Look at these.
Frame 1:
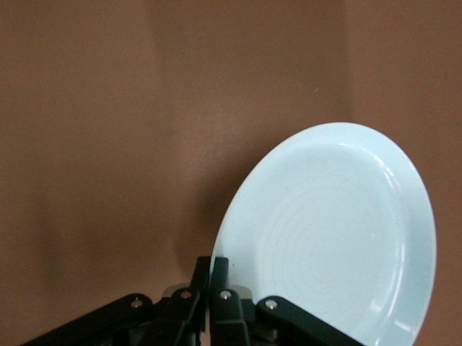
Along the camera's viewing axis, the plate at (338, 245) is 17.6 centimetres out.
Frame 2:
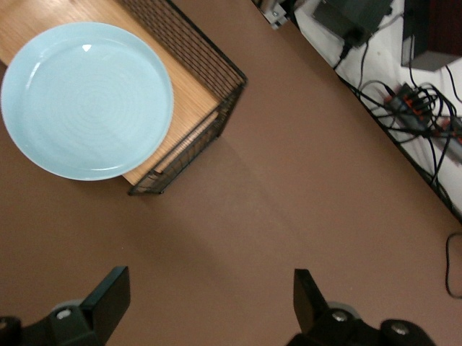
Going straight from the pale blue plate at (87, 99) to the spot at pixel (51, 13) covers 11.7 centimetres.
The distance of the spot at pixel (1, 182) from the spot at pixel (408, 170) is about 75.1 centimetres.
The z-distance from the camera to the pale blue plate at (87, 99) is 33.3 centimetres.
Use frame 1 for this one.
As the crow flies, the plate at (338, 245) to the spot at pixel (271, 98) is 13.6 centimetres.
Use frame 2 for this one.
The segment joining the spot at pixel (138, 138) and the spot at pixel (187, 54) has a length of 13.2 centimetres.
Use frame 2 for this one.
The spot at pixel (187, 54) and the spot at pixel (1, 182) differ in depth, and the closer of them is the spot at pixel (187, 54).
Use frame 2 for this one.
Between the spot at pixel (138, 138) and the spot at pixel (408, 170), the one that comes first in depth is the spot at pixel (138, 138).
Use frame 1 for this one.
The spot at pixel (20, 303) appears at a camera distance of 20.5 centimetres.
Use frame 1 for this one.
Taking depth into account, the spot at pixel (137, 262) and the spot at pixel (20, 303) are 8.7 centimetres apart.
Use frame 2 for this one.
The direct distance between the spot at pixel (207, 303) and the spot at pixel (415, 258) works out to 41.9 centimetres.
